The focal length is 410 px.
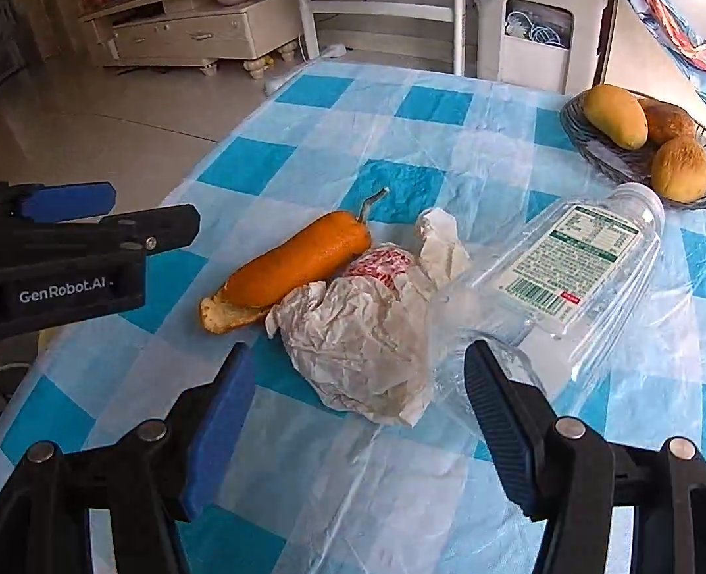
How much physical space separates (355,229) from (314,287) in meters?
0.05

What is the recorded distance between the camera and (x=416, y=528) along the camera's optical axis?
0.427 ft

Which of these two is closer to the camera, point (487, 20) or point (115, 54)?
point (487, 20)

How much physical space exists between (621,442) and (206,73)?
1.80 m

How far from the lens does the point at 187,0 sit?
4.103ft

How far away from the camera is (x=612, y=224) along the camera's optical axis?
0.438 ft

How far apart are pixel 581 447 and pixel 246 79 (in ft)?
5.34

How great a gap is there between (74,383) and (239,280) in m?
0.11

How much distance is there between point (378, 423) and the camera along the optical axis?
15.8 centimetres

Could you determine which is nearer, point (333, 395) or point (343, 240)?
point (333, 395)

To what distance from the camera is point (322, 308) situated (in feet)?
0.53

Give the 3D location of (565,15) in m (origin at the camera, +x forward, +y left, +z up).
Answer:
(0.784, -0.567, 0.706)

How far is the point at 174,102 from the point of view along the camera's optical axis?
53.82 inches

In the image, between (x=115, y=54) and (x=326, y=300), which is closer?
(x=326, y=300)

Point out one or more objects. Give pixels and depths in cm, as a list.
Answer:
- wrapper (360, 341): 14.9 cm
- bottle (564, 269): 12.5 cm

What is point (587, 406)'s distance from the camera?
0.487 ft

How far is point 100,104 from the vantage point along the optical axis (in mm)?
1542

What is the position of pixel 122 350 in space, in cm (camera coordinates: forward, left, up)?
(18.8, 12.2, -3.6)
